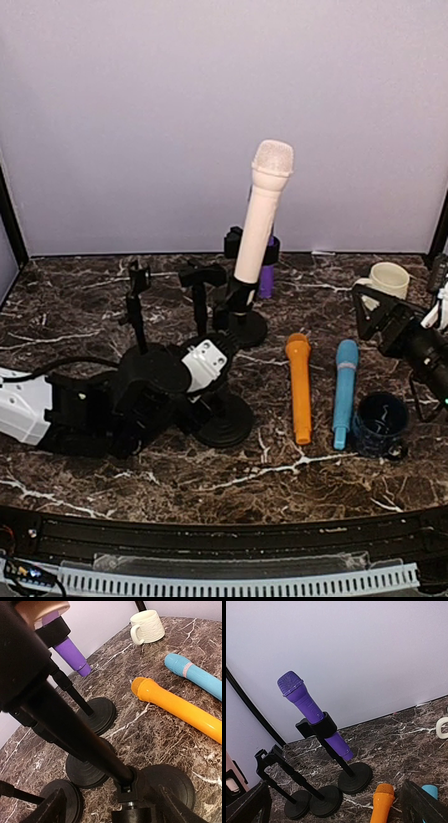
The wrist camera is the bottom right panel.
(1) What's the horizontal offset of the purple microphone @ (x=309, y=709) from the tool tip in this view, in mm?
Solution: I'd say 51 millimetres to the left.
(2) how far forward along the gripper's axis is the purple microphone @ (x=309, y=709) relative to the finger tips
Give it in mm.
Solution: 212 millimetres.
